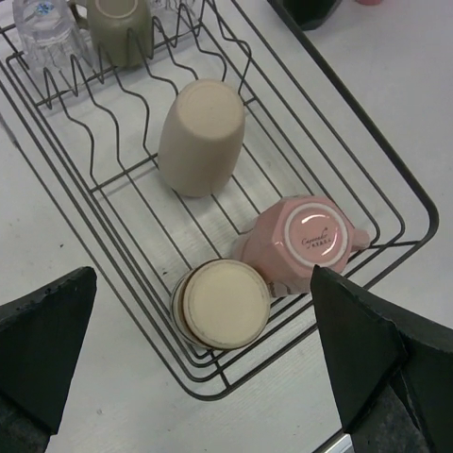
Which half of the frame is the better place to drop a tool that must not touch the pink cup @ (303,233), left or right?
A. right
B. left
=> B.
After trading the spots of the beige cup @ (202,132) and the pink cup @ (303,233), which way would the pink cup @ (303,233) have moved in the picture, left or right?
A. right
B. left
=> B.
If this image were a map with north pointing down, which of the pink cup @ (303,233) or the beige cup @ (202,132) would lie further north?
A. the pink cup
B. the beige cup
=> A.
